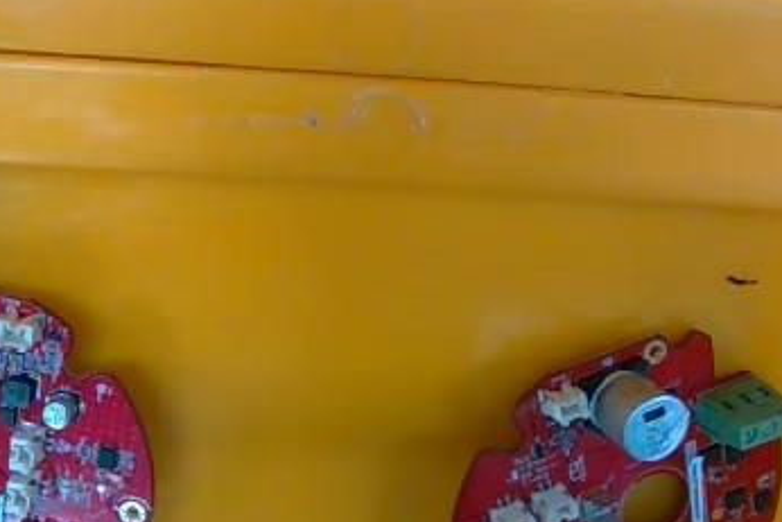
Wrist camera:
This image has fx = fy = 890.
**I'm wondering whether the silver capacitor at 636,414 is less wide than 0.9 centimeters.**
no

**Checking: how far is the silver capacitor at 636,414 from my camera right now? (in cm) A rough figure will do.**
roughly 19 centimeters

